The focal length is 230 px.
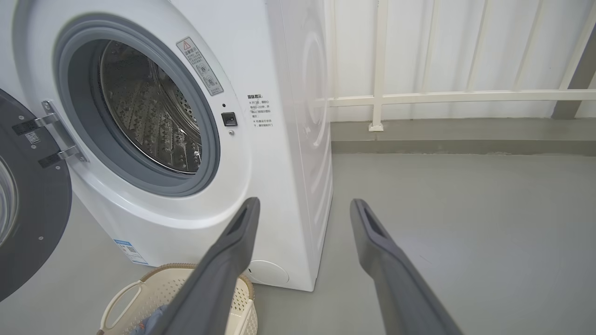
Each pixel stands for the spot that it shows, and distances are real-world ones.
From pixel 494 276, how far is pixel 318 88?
0.601m

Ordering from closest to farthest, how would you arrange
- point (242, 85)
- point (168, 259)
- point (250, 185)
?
point (242, 85) < point (250, 185) < point (168, 259)

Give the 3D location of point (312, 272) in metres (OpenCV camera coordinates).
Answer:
(0.032, 0.236, 0.511)

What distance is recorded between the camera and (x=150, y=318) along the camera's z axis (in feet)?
1.538

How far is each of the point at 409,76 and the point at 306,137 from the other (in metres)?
0.830

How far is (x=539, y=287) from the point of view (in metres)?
0.479

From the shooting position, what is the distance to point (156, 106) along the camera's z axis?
1.781 feet

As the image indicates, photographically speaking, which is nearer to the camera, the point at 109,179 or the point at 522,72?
the point at 109,179

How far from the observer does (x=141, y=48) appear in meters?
0.312

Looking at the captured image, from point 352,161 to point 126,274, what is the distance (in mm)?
918

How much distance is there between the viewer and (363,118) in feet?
3.907

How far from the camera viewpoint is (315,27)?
1.422 ft

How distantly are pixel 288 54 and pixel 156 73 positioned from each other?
382 mm

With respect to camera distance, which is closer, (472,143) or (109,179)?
(109,179)

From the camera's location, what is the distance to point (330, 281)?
0.573m

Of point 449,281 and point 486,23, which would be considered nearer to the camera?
point 449,281

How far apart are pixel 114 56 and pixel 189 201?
1.056ft

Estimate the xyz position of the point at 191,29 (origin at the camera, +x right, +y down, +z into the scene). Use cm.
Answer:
(-13.2, -17.2, 27.8)

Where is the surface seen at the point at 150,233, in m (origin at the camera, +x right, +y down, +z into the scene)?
(-0.355, 0.160, 0.541)

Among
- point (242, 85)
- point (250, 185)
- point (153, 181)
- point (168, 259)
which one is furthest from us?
point (168, 259)

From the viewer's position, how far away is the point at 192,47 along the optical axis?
295mm

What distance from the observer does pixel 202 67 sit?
1.014ft

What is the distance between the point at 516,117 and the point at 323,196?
3.613 ft
